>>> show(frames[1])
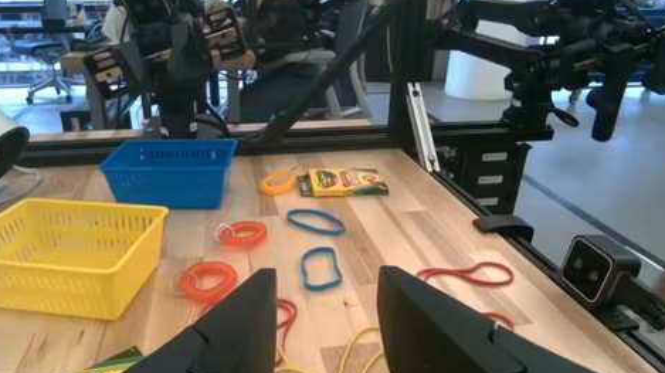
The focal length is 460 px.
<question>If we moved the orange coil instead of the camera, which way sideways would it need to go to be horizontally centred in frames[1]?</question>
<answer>Right.</answer>
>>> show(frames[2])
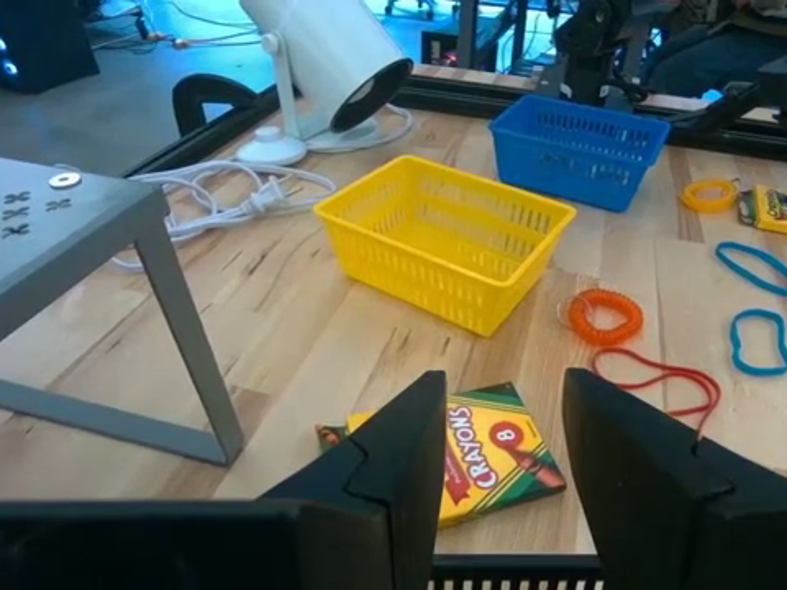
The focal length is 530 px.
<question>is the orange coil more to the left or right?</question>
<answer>Right.</answer>
